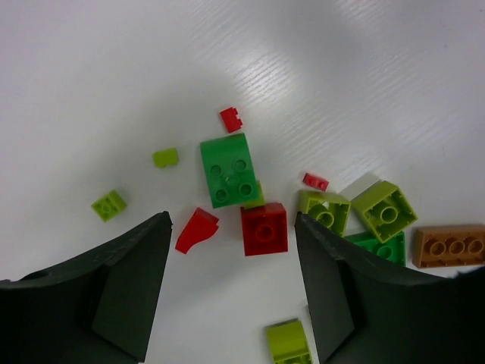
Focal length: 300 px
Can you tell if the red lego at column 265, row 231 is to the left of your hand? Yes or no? No
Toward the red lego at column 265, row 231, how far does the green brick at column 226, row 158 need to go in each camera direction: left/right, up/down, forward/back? Right 27mm; down 51mm; forward 19mm
